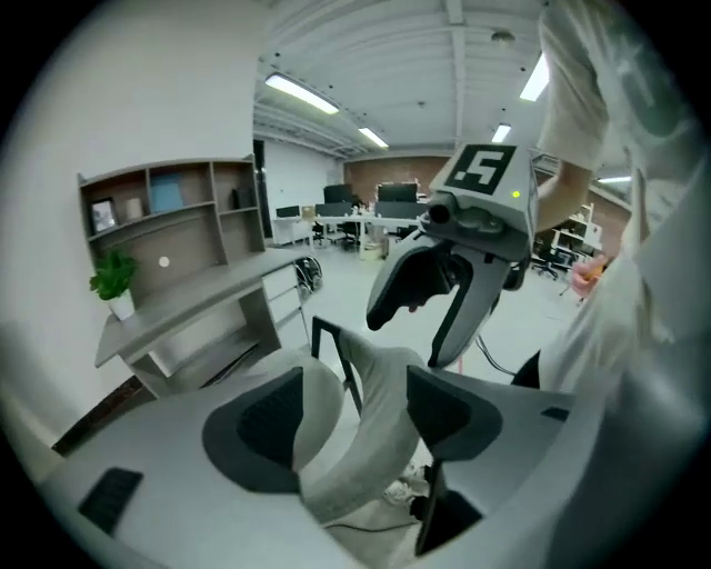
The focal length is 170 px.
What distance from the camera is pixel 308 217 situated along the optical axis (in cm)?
302.7

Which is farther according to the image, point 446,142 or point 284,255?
point 446,142

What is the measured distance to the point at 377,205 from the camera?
2.407m

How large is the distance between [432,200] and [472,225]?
0.136 ft

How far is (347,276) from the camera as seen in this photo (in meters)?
2.341

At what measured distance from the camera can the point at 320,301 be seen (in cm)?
175.3

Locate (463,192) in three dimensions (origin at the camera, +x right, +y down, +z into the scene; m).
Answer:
(0.094, -0.079, 0.117)

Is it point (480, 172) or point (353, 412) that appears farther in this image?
point (353, 412)

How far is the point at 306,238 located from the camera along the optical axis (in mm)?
4537

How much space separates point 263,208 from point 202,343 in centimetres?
350.1

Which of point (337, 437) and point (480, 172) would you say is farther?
point (337, 437)

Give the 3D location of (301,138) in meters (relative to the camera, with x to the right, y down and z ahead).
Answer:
(-1.240, -3.456, 3.072)

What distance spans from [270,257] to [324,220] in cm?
232.2

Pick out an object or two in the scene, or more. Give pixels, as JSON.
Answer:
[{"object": "backrest", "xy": [378, 389]}]

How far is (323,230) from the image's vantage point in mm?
3657

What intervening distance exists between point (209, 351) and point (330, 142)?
4951 millimetres

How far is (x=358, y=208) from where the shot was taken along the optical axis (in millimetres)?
2740

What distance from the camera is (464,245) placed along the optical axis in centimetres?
13.0
